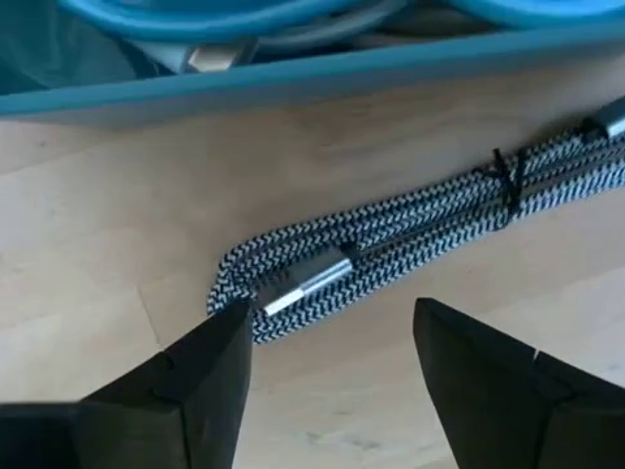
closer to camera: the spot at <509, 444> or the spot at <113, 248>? the spot at <509, 444>
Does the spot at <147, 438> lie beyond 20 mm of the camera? yes
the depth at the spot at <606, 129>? approximately 128 mm
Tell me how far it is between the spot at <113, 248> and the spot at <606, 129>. approximately 156 mm
